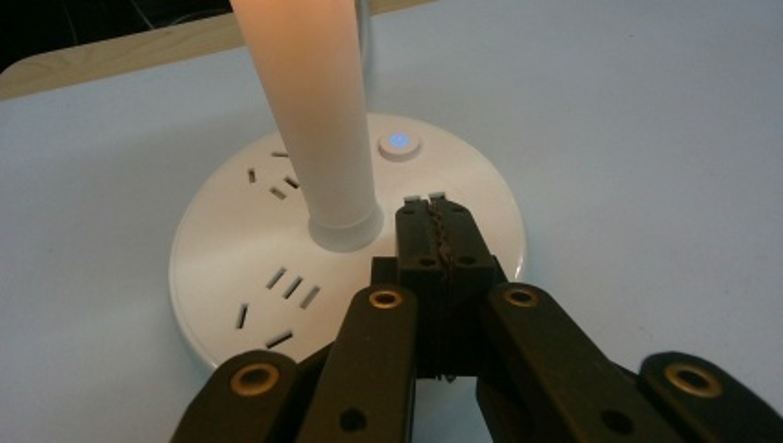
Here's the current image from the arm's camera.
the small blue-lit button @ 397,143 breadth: 1.5 cm
